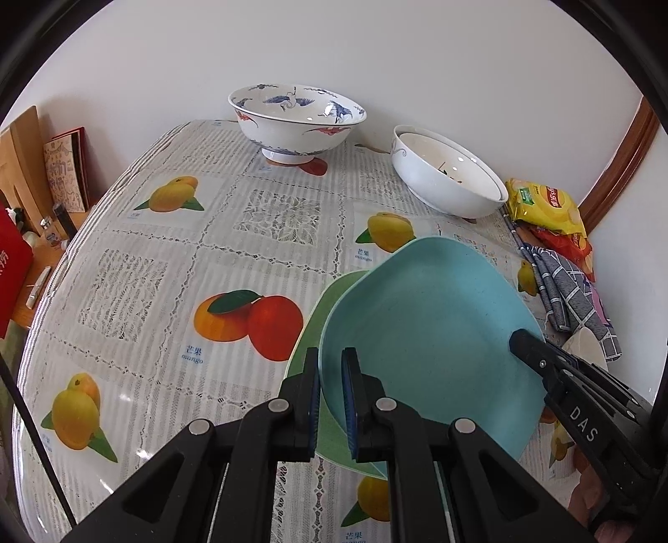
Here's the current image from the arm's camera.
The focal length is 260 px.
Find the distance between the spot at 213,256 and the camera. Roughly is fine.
8 in.

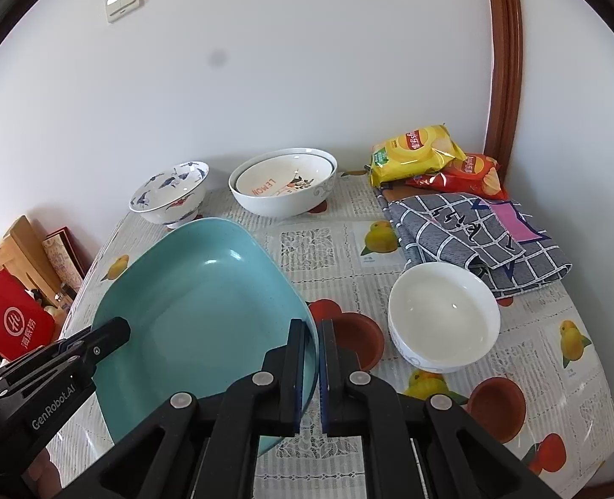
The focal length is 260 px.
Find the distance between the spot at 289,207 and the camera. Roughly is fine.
16 in.

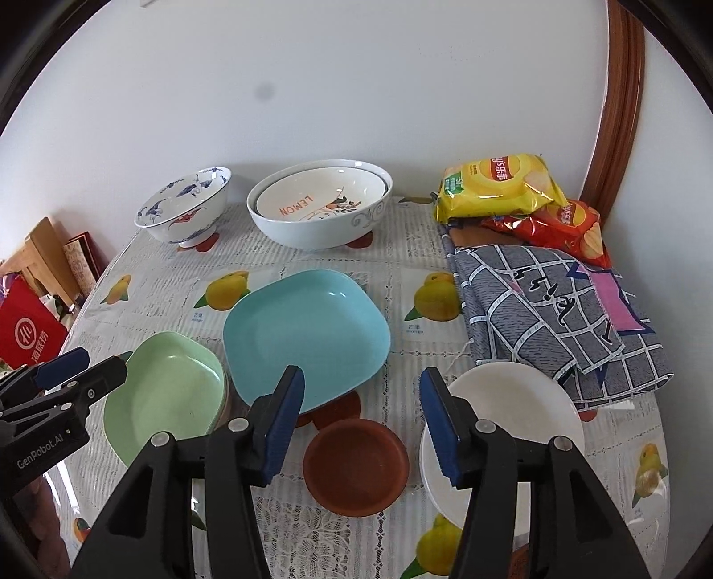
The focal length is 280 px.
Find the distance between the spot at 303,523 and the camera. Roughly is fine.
6 in.

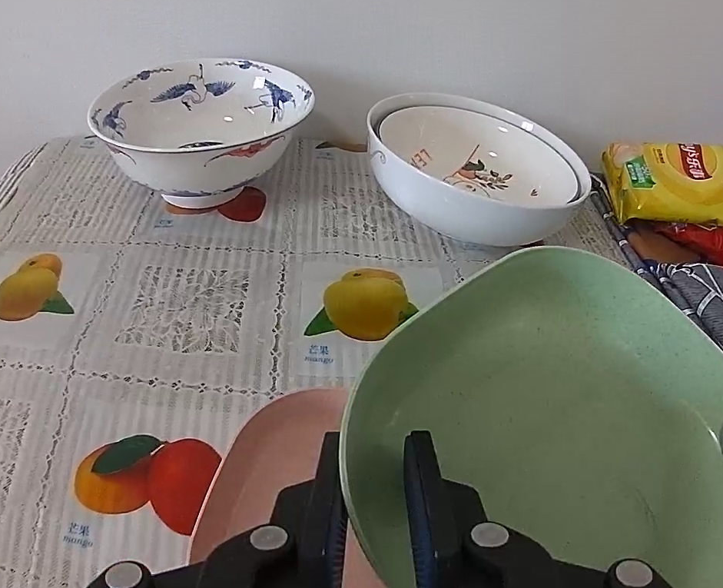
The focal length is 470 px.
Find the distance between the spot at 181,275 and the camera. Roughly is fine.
12 in.

